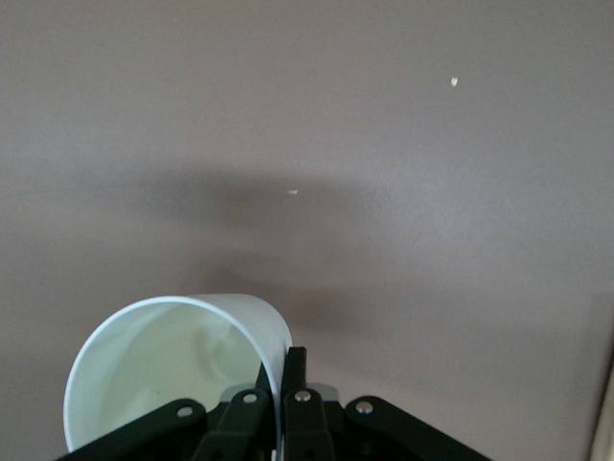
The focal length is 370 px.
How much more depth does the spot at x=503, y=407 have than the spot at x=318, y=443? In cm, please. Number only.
16.3
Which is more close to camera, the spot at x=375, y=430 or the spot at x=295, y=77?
spot at x=375, y=430
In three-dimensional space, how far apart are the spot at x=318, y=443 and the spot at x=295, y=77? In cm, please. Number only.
22.1
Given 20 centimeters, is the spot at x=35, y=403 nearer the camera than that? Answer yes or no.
no
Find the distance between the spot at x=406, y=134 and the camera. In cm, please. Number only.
24.3
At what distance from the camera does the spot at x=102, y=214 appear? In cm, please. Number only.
26.6
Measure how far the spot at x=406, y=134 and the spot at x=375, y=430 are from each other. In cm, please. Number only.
19.1
